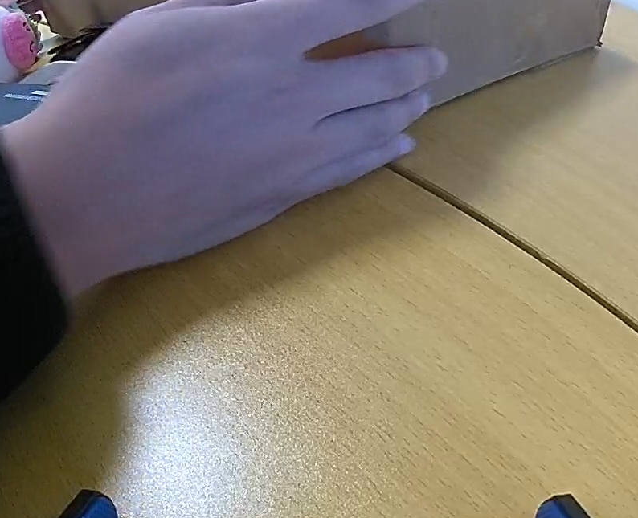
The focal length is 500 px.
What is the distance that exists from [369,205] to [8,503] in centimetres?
16.4

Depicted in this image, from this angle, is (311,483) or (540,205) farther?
(540,205)

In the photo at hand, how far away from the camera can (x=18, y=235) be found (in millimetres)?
107

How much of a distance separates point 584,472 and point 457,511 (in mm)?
40

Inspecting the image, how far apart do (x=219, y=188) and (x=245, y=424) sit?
75 mm

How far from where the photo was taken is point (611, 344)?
14.5 centimetres

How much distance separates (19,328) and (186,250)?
0.224 ft

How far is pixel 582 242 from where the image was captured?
183 millimetres

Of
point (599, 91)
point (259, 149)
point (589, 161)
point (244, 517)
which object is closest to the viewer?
point (244, 517)

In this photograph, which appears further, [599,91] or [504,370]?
[599,91]

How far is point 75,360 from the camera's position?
0.143m

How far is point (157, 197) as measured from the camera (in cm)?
14.4

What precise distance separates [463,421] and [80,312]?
13.0 cm

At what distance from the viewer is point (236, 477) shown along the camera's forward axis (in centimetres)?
11.6

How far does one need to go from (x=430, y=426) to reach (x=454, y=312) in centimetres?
4.3

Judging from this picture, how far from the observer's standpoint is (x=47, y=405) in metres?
0.131

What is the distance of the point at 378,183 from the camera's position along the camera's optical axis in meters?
0.206

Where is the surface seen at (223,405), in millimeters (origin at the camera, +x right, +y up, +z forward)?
(-27, -40, 131)

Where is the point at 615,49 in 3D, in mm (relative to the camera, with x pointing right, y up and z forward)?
(293, 228, 405)

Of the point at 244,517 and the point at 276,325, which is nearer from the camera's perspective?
the point at 244,517

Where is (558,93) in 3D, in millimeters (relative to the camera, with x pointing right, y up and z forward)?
(157, 117, 291)

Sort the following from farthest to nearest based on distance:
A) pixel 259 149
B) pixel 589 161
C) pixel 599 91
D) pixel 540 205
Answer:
pixel 599 91, pixel 589 161, pixel 540 205, pixel 259 149

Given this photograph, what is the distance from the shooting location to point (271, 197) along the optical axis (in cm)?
17.7
